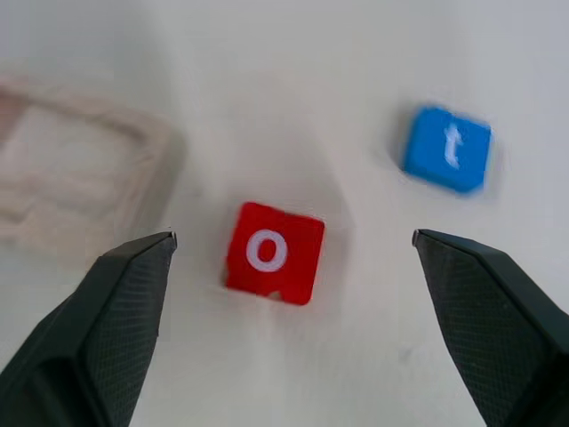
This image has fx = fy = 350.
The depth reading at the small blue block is 14.4 centimeters.
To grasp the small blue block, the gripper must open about 3.2 centimeters.
